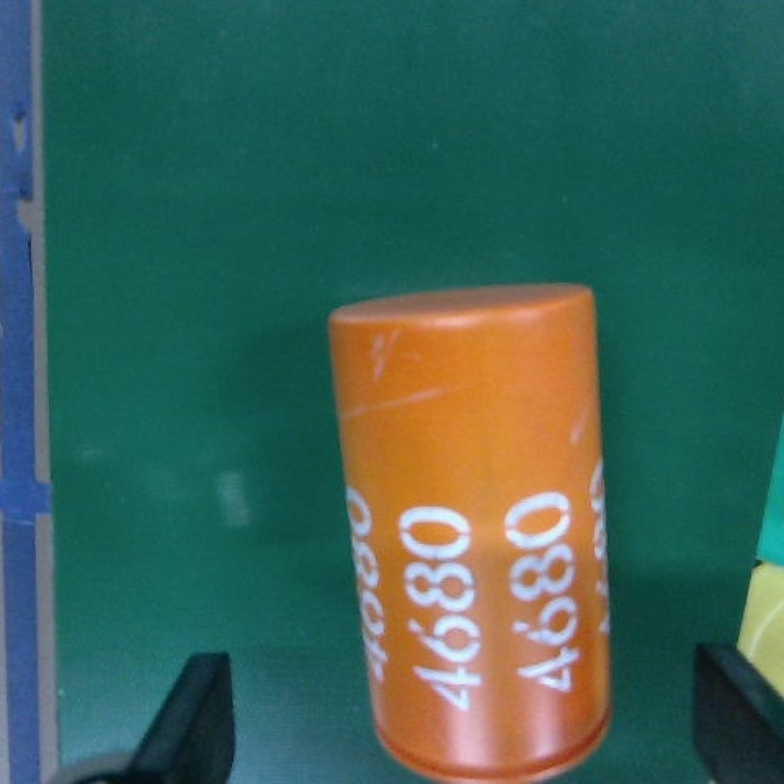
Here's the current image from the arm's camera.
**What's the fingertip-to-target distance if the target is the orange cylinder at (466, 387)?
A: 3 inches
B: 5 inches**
A

